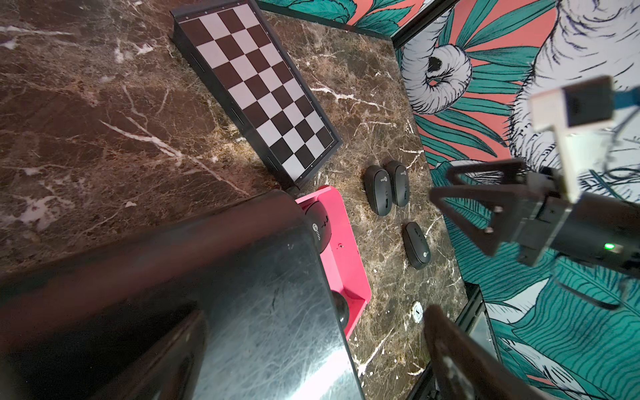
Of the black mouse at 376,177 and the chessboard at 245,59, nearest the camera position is the chessboard.
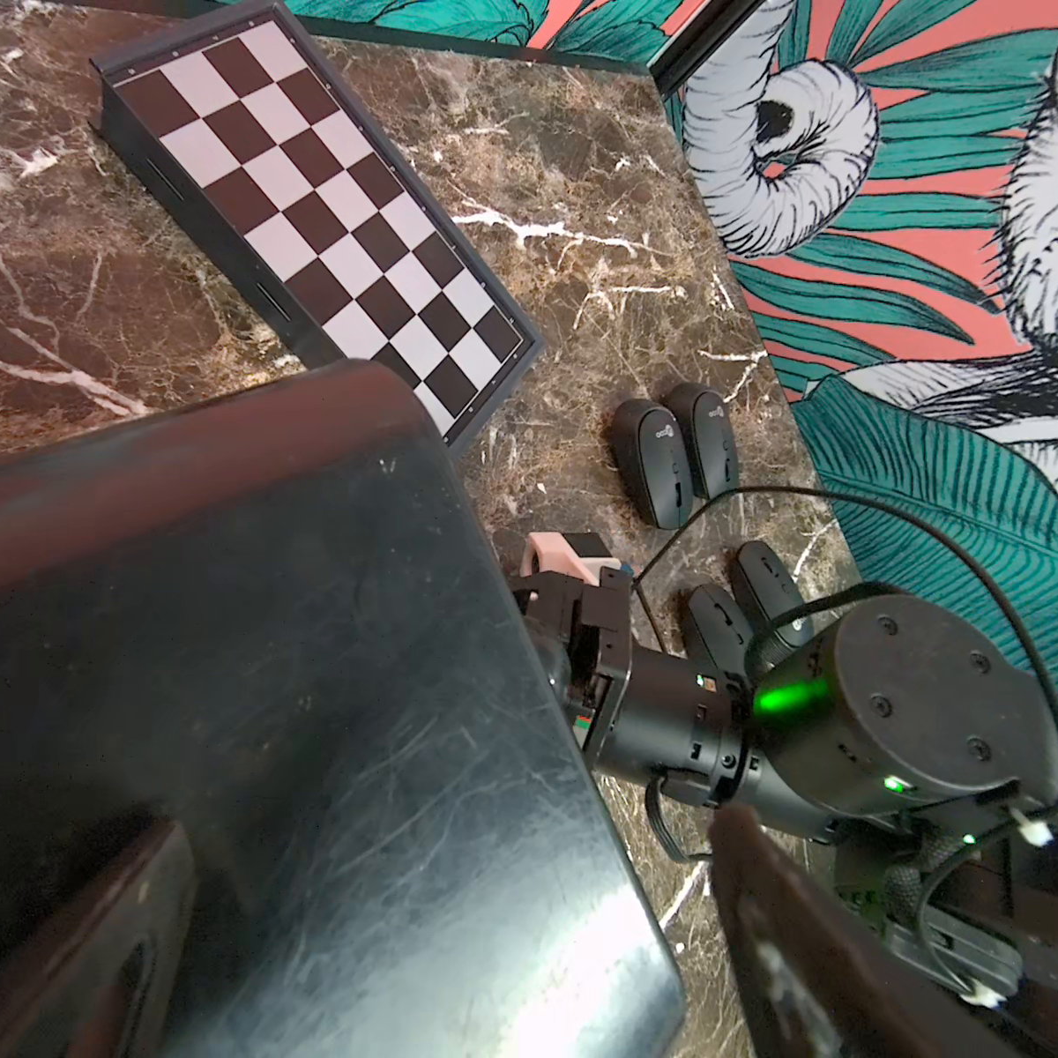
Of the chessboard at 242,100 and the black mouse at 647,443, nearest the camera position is the chessboard.
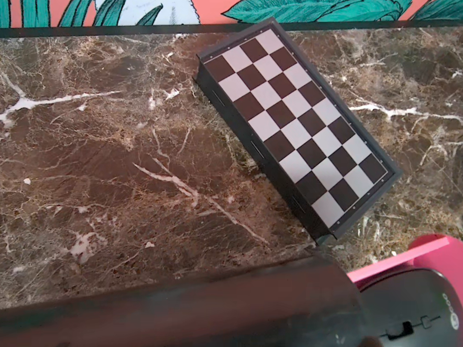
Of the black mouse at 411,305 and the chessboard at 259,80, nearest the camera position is the black mouse.
